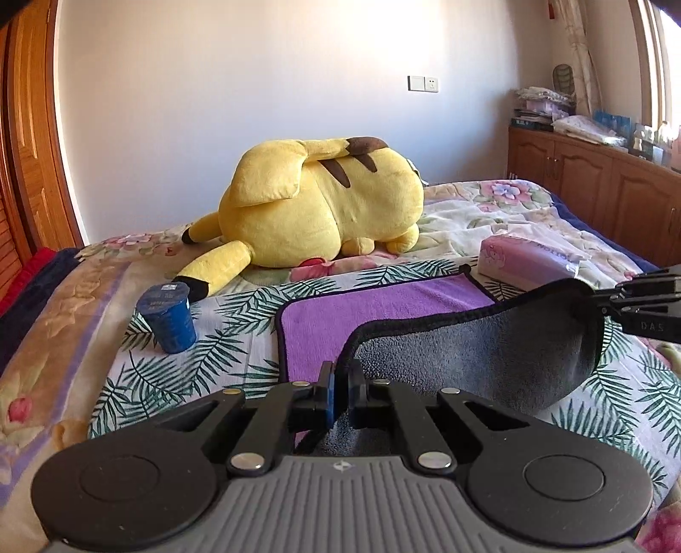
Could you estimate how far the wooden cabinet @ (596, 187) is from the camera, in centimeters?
101.7
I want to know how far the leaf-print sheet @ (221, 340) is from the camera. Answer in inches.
13.7
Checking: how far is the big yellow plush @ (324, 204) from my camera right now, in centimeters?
51.6
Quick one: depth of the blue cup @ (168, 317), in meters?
0.303
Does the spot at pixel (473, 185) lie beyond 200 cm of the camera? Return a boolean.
False
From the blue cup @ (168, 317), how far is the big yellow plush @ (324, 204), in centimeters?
31.6
